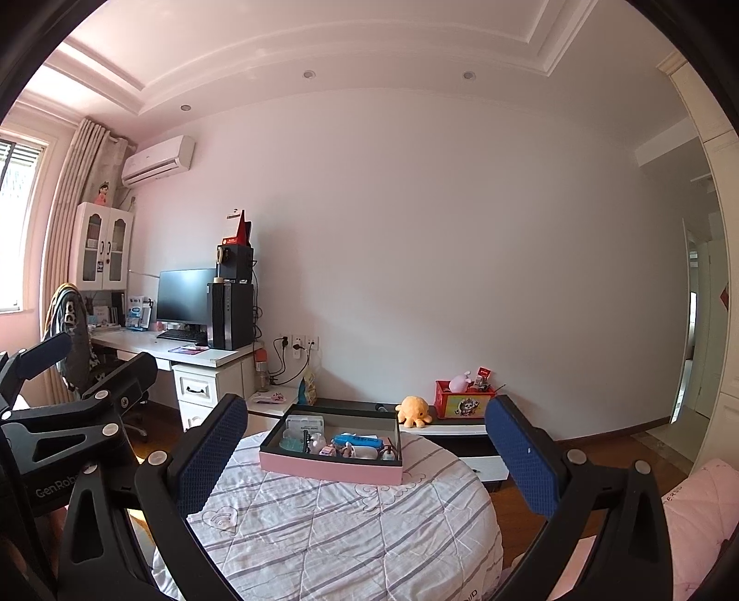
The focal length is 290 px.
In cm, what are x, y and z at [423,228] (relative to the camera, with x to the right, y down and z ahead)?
(36.0, -53.5, 163.9)

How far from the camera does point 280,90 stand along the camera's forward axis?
5.121 feet

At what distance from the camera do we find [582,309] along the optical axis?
5.126ft

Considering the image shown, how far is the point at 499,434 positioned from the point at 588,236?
2.220 m

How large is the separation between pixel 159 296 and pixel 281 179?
47.02 inches

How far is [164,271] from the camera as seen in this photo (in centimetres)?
163.3

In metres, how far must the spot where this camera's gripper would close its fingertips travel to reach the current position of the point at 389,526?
0.373

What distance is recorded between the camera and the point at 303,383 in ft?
5.014

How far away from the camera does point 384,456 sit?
0.506m

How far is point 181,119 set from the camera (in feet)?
5.442

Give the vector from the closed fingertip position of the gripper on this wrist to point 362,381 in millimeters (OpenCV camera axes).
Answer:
(-11, 354, 1578)

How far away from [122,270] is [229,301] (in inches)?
58.74

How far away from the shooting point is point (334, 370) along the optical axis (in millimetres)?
1718

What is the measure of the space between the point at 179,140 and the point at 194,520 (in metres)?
2.444

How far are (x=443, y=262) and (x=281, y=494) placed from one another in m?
1.508

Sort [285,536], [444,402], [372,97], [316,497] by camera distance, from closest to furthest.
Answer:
1. [285,536]
2. [316,497]
3. [444,402]
4. [372,97]

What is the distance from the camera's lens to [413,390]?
5.527 ft

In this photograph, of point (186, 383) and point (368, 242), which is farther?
point (368, 242)

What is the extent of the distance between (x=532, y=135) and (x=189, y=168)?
2.681 metres

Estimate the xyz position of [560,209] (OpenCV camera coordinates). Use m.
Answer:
(1.381, -0.752, 1.545)

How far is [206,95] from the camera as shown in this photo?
1.434 meters

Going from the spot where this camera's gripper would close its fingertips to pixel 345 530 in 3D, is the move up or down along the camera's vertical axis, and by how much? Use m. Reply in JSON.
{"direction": "down", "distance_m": 0.291}

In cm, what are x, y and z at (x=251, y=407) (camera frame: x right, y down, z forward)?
(-61.1, 48.7, 140.3)

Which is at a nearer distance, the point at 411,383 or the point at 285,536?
the point at 285,536

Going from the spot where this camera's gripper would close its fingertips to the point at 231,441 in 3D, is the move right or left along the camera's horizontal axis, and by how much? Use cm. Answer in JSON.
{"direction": "left", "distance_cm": 5.1}

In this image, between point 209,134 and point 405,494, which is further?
point 209,134

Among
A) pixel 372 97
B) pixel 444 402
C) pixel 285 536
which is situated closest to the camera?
pixel 285 536
